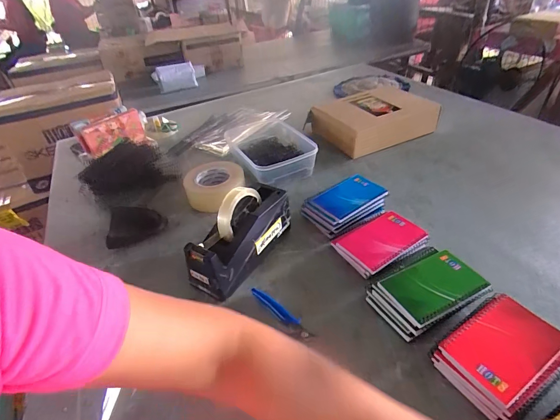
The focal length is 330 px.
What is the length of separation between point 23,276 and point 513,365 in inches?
18.41

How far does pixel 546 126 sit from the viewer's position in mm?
945

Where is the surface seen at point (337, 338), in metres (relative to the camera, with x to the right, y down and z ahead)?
(0.080, 0.181, 0.470)

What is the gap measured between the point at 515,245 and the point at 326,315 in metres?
0.36

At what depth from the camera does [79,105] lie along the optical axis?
1568 mm

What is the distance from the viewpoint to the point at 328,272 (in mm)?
537

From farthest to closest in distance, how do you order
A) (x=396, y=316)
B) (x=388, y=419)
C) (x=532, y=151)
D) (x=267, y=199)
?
(x=532, y=151)
(x=267, y=199)
(x=396, y=316)
(x=388, y=419)

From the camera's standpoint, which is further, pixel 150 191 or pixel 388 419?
pixel 150 191

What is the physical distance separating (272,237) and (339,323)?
18.2cm

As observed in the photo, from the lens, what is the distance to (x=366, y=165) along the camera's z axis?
810 millimetres

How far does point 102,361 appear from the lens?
20.0 centimetres

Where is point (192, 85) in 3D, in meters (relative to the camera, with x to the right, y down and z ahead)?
(-0.504, -0.716, 1.897)

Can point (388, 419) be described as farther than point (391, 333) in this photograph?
No

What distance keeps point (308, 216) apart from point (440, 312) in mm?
278

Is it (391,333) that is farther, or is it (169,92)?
(169,92)

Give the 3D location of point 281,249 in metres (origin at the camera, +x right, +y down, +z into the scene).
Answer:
(0.002, 0.070, 0.595)

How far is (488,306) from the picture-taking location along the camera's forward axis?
43.5cm

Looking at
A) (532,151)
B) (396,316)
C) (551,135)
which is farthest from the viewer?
(551,135)

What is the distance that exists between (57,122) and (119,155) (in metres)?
0.92

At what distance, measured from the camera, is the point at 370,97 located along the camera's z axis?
1031mm

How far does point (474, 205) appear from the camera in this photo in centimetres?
65.1

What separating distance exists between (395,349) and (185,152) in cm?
75.3

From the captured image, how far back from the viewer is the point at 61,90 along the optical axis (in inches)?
65.46
